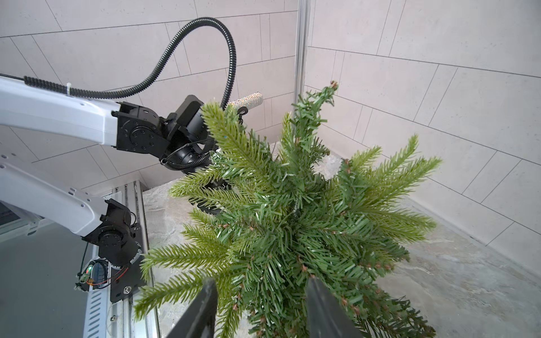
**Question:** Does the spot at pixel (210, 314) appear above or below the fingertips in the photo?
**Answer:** below

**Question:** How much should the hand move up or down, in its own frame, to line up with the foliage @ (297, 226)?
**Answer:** 4.1 centimeters down

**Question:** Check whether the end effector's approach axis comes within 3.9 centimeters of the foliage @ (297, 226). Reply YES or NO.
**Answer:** NO

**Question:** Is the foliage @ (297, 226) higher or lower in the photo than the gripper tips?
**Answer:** higher

